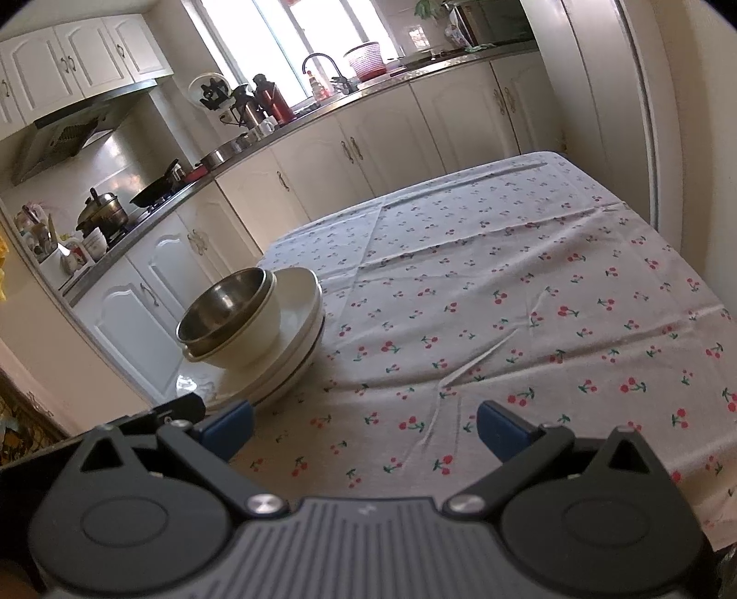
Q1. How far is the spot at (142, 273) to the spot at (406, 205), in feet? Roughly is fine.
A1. 4 ft

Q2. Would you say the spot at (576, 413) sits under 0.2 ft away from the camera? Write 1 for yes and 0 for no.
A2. 0

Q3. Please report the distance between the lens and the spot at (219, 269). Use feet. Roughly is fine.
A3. 5 ft

